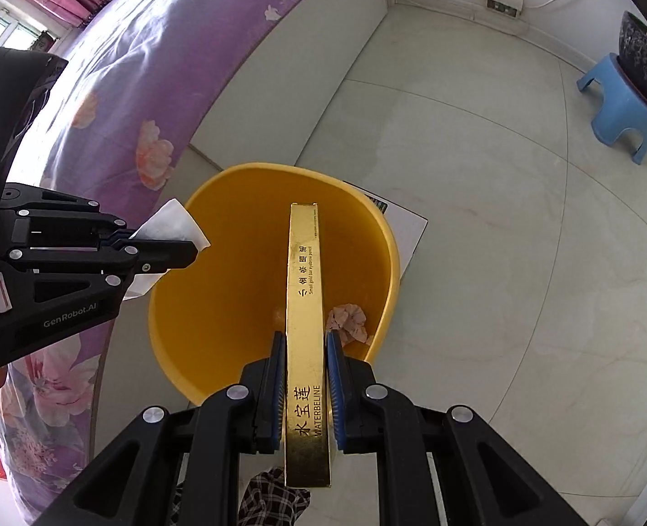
**Question:** dist the purple flowered cover at (165, 60) to the white card at (406, 228)?
**Answer:** 41.2 centimeters

**Question:** Between pixel (487, 108) and the purple flowered cover at (165, 60), what's closest to the camera?
**Answer:** the purple flowered cover at (165, 60)

**Question:** So how far away from us is the white card at (406, 228) in this picture?
**Answer:** 43.2 centimeters

**Question:** Estimate how far from the lens pixel (512, 207) is.
**Answer:** 50.9 centimeters

